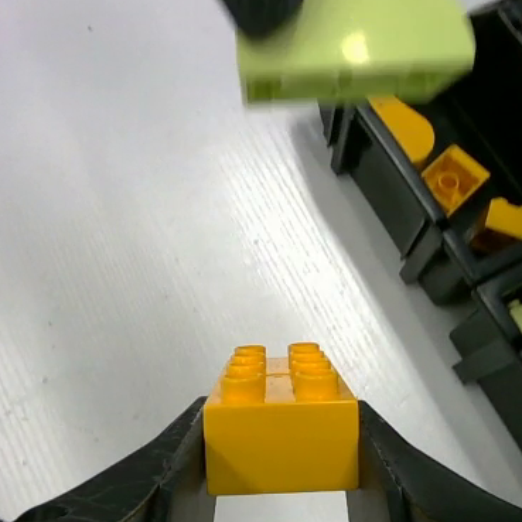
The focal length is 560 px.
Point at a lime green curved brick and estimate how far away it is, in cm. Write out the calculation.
Location: (350, 48)
Edges: (238, 49), (474, 47)
Apparent span = √((474 - 238)² + (49 - 47)²) = 236 px
True span ≈ 4.7 cm
Depth = focal length · true span / apparent span = 560 · 4.7 / 236 = 11.2 cm
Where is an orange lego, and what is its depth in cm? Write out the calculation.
Location: (280, 416)
Edges: (203, 421), (359, 415)
Apparent span = √((359 - 203)² + (421 - 415)²) = 156 px
True span ≈ 3.2 cm
Depth = focal length · true span / apparent span = 560 · 3.2 / 156 = 11.5 cm
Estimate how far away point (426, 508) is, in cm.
7.5
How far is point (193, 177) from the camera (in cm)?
37.5
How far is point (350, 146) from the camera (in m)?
0.34
